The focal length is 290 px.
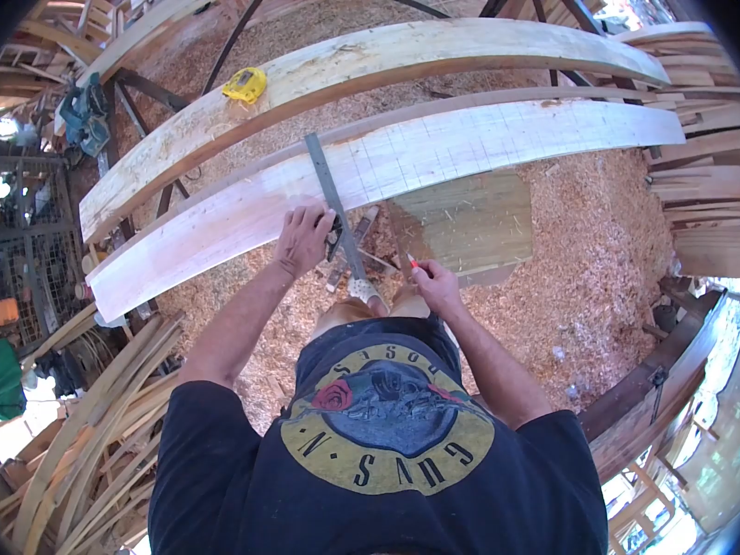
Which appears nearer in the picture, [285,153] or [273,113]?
[273,113]

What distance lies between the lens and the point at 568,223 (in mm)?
1281

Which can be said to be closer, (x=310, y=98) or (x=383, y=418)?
(x=383, y=418)

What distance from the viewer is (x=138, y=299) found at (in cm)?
53.4

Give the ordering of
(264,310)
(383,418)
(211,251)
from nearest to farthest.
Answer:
(383,418)
(264,310)
(211,251)

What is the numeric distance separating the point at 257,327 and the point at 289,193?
263mm

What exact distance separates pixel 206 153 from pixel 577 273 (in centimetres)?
170.0

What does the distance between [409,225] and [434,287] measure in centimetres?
25.7

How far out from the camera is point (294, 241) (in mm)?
485

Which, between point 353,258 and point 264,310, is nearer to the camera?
point 264,310

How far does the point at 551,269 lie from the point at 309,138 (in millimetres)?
1367

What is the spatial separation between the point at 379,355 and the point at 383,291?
1047mm

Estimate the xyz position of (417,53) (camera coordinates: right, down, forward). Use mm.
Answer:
(101, -461, 445)

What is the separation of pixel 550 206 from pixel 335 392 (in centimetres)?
151.6

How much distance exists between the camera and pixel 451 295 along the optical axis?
20.36 inches

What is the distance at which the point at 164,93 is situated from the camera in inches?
31.83

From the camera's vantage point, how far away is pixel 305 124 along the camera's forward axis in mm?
1230

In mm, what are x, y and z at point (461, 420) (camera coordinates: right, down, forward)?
(94, 143, 252)

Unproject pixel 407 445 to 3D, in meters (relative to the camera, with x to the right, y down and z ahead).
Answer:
(0.037, 0.162, 0.239)

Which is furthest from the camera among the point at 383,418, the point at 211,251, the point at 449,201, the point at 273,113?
the point at 449,201

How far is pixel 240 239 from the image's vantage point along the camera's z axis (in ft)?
1.74

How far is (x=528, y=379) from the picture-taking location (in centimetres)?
38.1

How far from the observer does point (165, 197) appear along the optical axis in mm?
850
